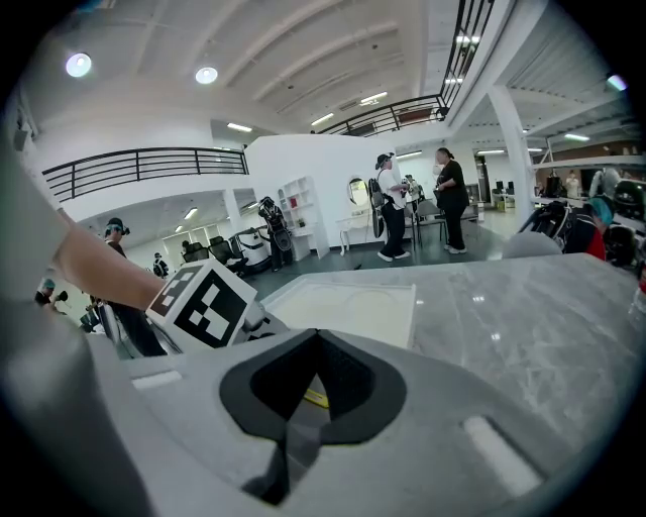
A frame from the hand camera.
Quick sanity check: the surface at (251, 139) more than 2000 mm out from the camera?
yes
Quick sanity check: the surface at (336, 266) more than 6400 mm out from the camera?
no
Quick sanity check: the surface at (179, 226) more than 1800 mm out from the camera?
yes
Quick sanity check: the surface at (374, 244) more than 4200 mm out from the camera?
no
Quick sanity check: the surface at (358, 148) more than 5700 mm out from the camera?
no
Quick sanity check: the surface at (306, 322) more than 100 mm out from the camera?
yes
